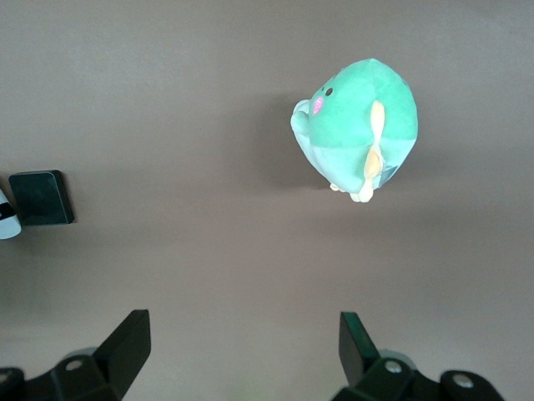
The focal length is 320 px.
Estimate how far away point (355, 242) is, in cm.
51.1
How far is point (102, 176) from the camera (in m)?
0.49
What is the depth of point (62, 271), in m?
0.54
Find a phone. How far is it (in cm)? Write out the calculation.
Location: (42, 198)
Endpoints: (34, 172), (48, 225)
Span in the image = √((48 − 34)² + (225 − 172)²) = 55 px
Physical span ≈ 8.4 cm
Distance from the camera = focal length × physical span ÷ span in the image = 320 × 8.4 ÷ 55 = 48.9 cm
